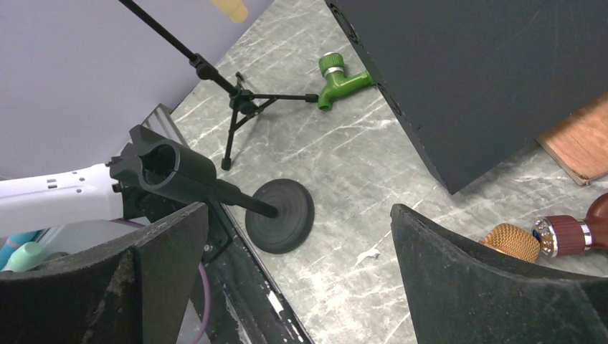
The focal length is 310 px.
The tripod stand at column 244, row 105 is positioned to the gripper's left.
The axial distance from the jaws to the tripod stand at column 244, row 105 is 31.1 cm.
